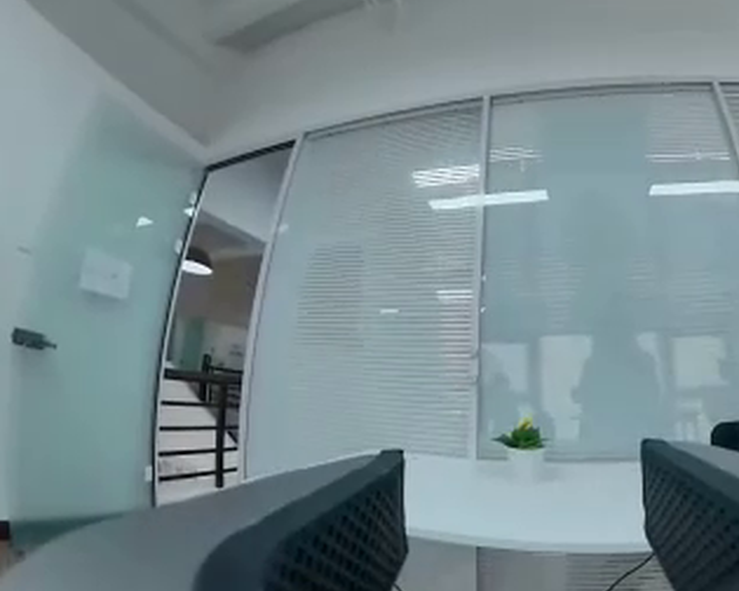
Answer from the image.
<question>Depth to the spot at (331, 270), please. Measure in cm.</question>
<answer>168.6 cm</answer>
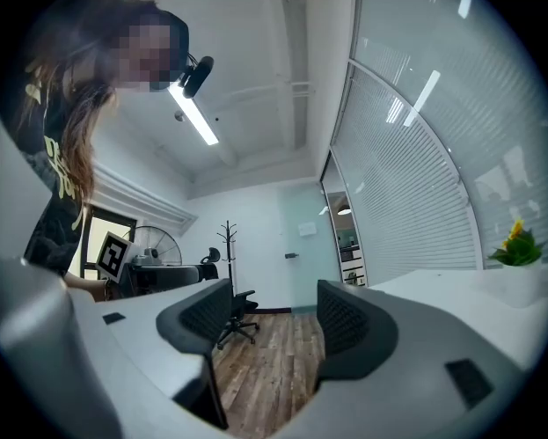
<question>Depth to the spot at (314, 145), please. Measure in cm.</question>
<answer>231.9 cm</answer>
